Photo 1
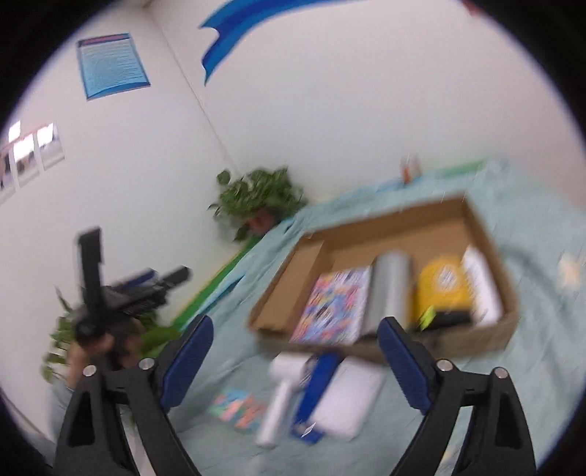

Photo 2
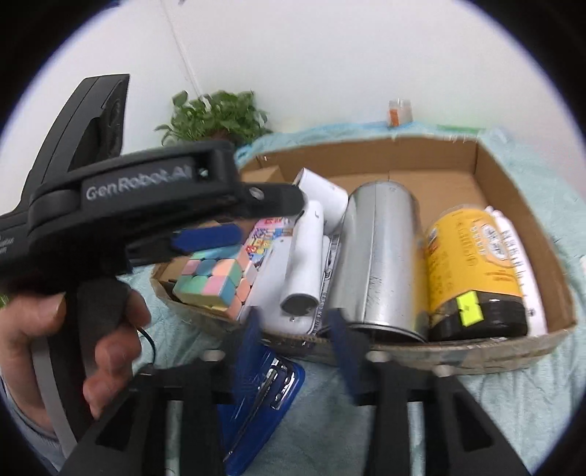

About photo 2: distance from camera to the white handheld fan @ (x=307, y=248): 17.9 centimetres
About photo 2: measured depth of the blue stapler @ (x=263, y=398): 15.3 centimetres
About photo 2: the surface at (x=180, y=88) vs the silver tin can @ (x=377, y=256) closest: The silver tin can @ (x=377, y=256)
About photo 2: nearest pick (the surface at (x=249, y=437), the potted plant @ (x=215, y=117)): The surface at (x=249, y=437)
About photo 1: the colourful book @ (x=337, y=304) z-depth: 38.8 centimetres
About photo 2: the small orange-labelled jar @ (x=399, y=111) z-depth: 67.7 centimetres
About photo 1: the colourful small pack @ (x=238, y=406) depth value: 32.9 centimetres
